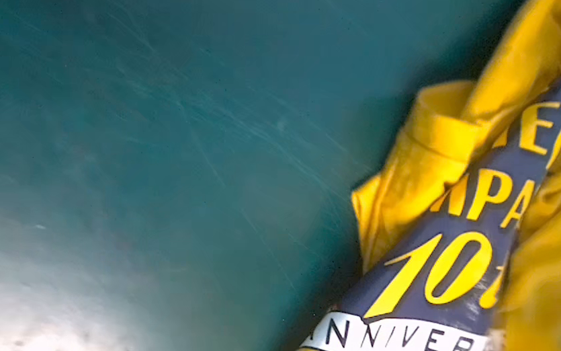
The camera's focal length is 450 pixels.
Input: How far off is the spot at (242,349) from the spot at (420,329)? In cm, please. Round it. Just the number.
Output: 8
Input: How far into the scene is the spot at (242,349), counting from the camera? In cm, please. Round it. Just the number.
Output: 22
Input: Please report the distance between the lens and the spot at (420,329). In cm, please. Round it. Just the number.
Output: 24
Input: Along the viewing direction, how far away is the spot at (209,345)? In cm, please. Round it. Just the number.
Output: 20
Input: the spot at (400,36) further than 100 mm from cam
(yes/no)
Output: yes
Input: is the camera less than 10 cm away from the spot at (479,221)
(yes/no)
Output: no
